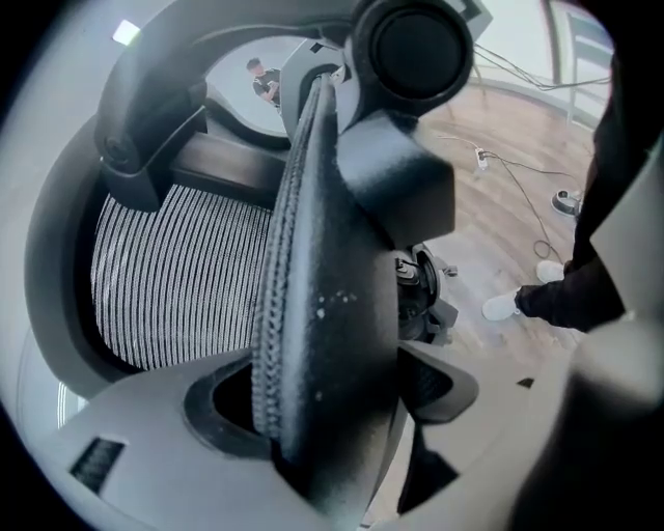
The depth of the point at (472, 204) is 72.4cm.
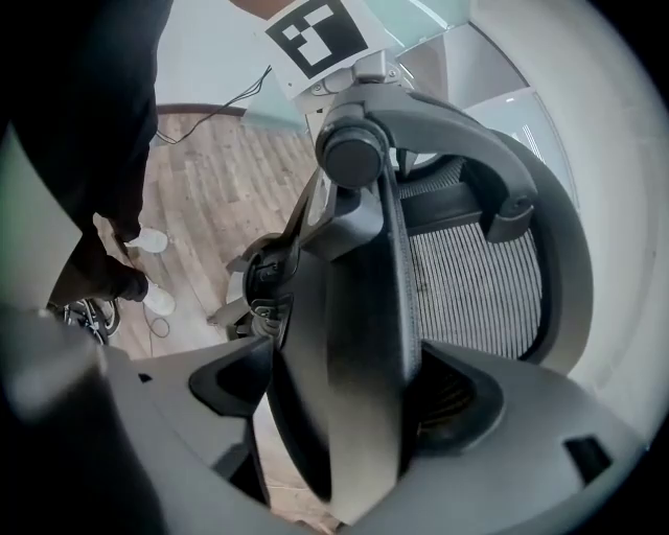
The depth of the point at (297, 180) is 140.5cm.
